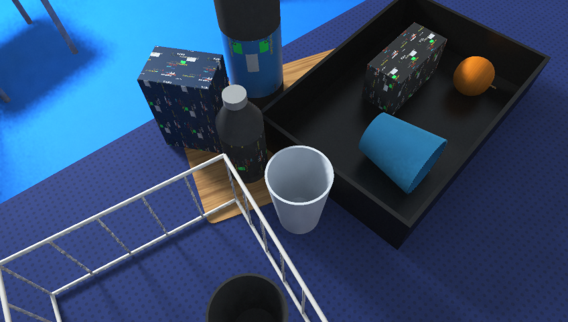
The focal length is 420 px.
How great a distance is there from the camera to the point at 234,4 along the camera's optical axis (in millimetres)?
516

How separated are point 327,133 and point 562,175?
35.2 cm

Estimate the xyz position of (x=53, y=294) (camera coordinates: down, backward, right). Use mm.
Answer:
(171, -538, -297)

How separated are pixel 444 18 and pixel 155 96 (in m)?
0.502

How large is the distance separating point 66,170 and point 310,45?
46.8 cm

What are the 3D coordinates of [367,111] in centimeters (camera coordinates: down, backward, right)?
(-8.2, -68.6, 13.7)

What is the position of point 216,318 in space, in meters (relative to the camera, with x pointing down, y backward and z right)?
(0.172, -0.456, -0.073)

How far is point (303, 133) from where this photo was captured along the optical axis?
666 mm

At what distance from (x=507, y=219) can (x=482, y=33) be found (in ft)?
1.015

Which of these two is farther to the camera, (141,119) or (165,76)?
(141,119)

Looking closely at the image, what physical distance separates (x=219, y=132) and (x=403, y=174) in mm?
247

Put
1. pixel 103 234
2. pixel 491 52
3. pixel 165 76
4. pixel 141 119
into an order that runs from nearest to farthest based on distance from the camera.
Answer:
pixel 165 76, pixel 103 234, pixel 491 52, pixel 141 119

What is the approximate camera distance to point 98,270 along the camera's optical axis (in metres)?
0.553

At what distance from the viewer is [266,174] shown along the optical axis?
50.0cm

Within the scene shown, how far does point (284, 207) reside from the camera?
497 millimetres

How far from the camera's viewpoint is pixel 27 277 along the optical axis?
558mm

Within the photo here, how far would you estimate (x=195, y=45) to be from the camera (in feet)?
6.735

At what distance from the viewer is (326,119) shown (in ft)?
2.229

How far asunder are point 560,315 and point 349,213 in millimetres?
283

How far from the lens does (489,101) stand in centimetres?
68.9

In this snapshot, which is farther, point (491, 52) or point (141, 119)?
point (141, 119)

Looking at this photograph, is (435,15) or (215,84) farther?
(435,15)

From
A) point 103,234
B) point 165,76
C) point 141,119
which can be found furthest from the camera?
point 141,119
